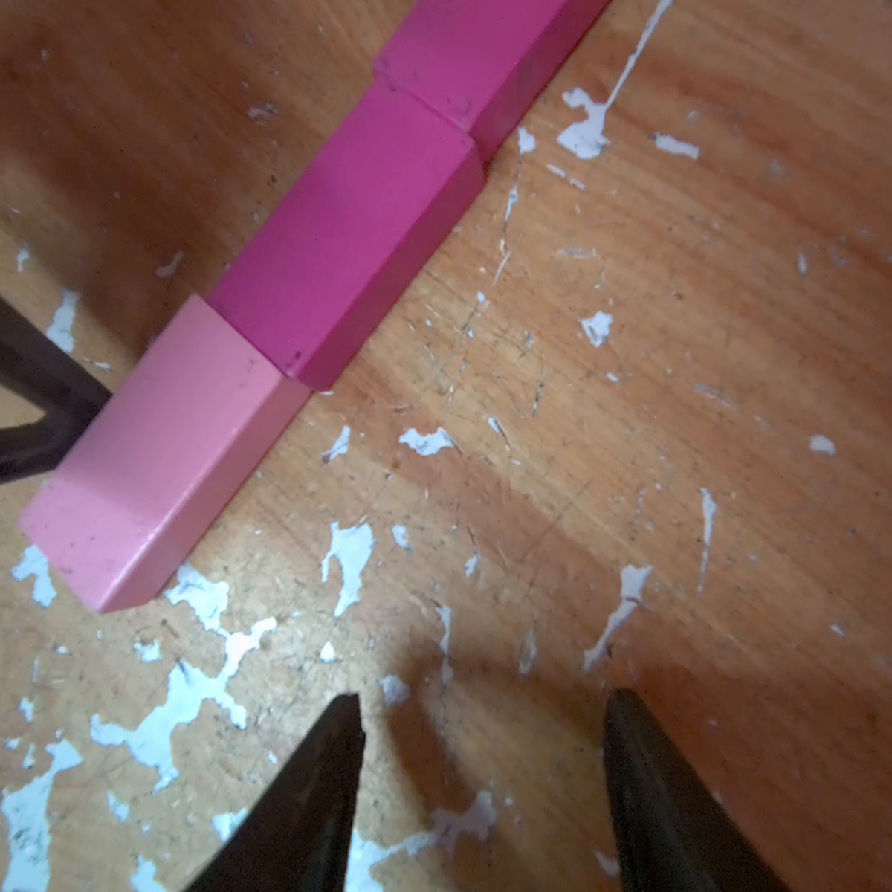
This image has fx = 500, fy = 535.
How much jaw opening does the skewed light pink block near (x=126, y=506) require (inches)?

1.3 inches

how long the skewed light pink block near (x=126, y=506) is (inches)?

2.4 inches

